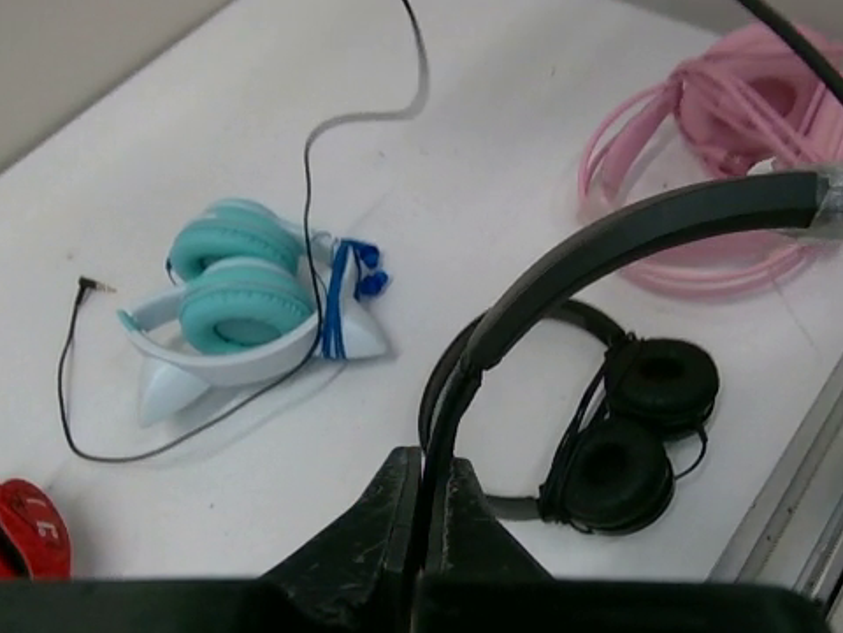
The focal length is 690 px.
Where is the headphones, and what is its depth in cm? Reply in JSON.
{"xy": [610, 479], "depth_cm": 39.2}
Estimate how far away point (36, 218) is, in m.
0.603
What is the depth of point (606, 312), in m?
0.497
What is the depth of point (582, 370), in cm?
47.6
